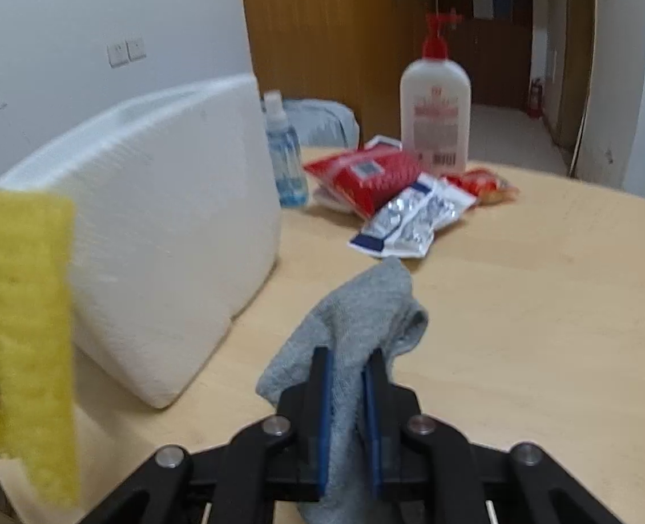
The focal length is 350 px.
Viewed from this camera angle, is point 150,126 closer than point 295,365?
No

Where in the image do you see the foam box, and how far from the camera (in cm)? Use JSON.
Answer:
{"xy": [164, 245], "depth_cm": 18.1}

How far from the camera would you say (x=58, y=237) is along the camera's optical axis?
0.271 feet

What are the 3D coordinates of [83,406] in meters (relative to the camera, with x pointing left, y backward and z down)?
(0.187, -0.207, 0.109)

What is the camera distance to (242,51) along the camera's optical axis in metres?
1.532

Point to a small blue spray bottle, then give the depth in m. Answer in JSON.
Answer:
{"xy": [286, 154], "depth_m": 0.359}

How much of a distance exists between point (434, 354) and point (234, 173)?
17.8cm

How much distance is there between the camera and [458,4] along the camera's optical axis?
2.784 m

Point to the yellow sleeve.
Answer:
(12, 313)

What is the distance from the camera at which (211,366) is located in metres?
0.231

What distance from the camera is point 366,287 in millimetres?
126

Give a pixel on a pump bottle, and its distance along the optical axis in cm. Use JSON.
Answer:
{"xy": [435, 108], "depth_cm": 34.5}

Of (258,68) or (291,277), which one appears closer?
(291,277)

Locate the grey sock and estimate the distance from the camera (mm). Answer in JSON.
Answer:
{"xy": [346, 336], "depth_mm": 113}

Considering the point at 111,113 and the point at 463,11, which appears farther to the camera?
the point at 463,11

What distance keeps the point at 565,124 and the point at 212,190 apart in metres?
2.998

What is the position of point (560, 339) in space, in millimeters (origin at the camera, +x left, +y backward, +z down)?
(-168, -203, 55)

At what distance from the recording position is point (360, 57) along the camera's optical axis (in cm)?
145.1

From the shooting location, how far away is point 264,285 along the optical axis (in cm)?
29.2

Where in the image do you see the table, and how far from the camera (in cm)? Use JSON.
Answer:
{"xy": [603, 336], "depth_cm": 19.5}

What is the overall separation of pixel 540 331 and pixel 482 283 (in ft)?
0.211

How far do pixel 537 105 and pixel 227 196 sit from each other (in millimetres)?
3897

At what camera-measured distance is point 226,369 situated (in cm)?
22.8
